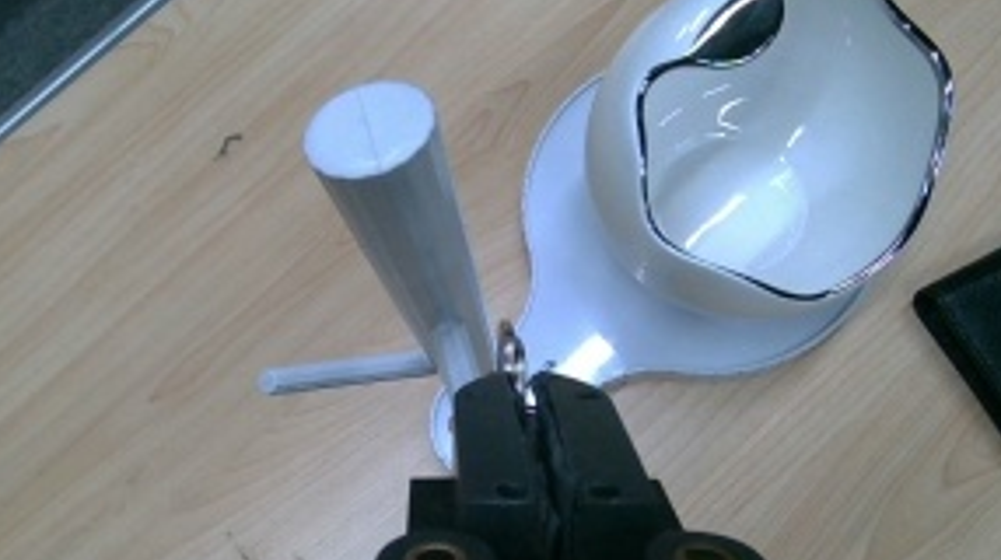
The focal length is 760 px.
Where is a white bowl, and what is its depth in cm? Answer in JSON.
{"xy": [775, 92], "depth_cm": 34.2}
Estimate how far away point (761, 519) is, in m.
0.338
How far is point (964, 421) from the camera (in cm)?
33.6
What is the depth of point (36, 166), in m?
0.419
